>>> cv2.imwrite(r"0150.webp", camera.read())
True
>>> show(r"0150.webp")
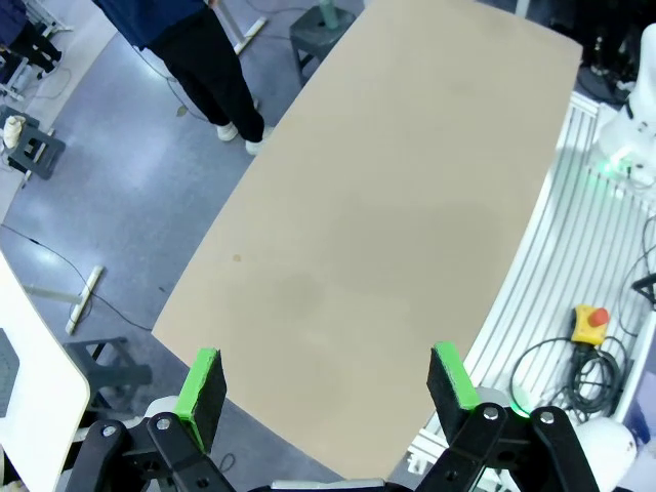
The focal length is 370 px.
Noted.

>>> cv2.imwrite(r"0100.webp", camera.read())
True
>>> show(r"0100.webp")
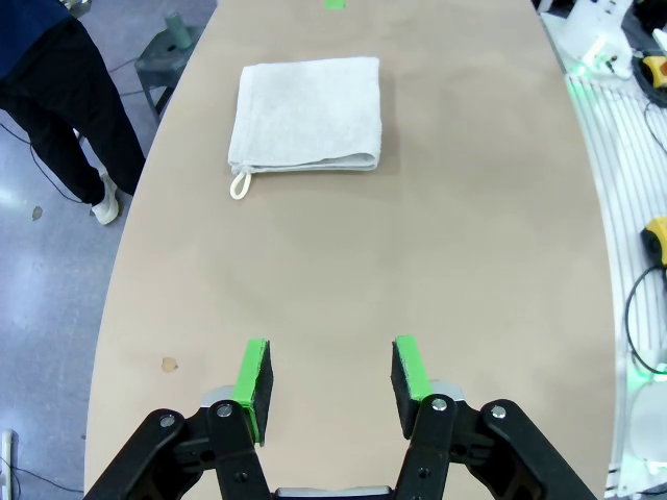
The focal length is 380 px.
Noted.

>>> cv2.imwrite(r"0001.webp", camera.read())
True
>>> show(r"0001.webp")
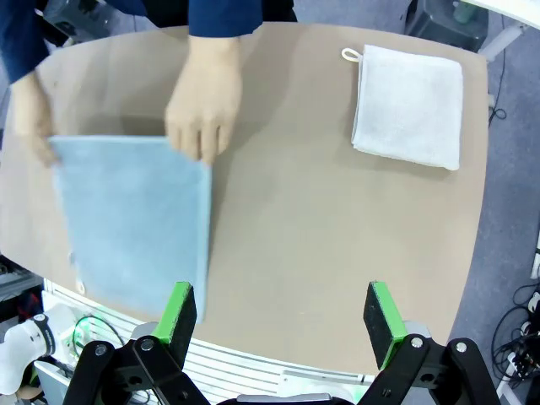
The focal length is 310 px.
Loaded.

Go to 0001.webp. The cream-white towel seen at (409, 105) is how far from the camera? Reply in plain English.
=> The cream-white towel seen at (409, 105) sits about 41.8 cm away.
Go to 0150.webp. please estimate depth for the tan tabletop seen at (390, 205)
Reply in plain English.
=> 73.6 cm from the camera.
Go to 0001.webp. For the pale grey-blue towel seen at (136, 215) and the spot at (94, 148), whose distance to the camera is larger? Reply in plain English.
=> I think the pale grey-blue towel seen at (136, 215).
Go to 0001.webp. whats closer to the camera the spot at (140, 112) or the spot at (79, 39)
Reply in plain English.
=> That would be the spot at (140, 112).
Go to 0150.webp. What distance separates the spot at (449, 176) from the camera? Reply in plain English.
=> 72.3 cm.
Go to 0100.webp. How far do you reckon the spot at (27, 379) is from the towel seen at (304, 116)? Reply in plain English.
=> They're about 168.1 cm apart.
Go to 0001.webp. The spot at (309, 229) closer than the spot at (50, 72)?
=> Yes.
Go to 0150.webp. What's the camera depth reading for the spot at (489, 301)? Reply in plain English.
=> Roughly 64.8 cm from the viewpoint.
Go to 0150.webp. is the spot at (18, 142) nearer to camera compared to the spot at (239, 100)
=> No.
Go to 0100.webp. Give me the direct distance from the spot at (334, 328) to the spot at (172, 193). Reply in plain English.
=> Estimated: 25.5 cm.
